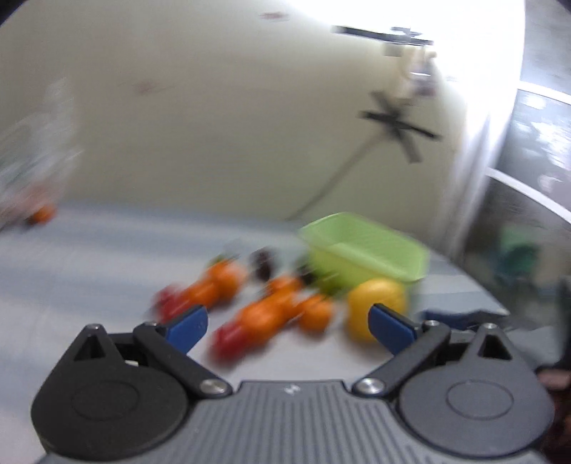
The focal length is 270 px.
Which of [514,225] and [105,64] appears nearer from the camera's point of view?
[105,64]

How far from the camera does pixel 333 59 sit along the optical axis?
0.398m

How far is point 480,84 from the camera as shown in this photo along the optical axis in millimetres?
490

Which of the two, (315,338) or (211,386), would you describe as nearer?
(211,386)

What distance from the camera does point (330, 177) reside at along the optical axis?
521 millimetres

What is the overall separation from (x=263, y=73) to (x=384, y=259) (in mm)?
390

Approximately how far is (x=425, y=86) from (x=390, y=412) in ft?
1.800

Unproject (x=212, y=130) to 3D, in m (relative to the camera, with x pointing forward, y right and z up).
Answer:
(0.401, -0.133, 0.191)

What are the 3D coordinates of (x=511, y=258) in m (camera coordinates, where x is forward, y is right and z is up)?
(0.510, 0.567, -0.038)

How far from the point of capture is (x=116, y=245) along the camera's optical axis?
0.326 metres

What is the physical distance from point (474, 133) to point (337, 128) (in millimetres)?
414

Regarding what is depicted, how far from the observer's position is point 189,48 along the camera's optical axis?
0.315m

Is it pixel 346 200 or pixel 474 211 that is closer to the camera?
pixel 346 200

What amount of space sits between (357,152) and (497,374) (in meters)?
0.518

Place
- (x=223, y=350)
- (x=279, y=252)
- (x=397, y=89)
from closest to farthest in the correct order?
(x=223, y=350), (x=279, y=252), (x=397, y=89)

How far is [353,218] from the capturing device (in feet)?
1.566

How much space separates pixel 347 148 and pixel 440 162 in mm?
303

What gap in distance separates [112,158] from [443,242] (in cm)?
83.8

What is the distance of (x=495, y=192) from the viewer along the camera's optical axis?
1.781ft

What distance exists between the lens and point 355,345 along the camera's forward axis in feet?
0.871

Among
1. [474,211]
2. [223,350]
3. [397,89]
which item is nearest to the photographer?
[223,350]

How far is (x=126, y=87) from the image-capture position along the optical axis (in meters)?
0.310

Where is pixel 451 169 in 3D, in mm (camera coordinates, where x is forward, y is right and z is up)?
(621, 447, 209)
